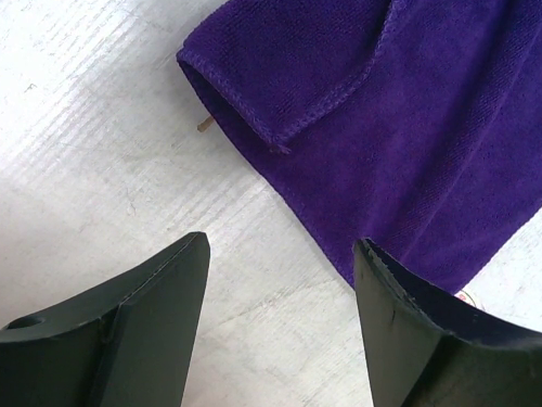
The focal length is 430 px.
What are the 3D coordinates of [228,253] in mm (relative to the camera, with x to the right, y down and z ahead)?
(-22, 25, 219)

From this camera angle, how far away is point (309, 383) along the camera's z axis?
0.27 m

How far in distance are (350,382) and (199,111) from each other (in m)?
0.20

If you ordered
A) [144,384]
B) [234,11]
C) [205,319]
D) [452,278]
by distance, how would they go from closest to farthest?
[144,384] < [234,11] < [205,319] < [452,278]

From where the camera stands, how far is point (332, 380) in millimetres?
272

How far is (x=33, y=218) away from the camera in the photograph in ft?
0.63

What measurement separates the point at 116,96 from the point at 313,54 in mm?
83

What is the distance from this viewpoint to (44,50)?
167 mm

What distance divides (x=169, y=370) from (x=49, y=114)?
121mm

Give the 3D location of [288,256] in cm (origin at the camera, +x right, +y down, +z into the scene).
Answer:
(1.0, 2.8, 22.8)

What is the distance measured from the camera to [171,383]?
0.11m

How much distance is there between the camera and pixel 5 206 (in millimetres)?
187

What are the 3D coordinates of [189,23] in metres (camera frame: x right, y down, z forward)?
(-0.033, -0.073, 0.173)

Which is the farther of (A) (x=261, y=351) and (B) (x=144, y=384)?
(A) (x=261, y=351)

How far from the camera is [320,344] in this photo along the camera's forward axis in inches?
10.16

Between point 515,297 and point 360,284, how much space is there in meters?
0.20

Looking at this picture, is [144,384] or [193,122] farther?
[193,122]

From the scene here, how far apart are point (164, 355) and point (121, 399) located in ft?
0.08

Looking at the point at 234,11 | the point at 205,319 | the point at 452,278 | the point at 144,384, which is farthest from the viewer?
the point at 452,278

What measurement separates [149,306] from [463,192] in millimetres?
193

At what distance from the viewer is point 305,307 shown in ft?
0.80

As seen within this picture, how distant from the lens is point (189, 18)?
172 millimetres

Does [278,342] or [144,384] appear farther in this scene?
[278,342]
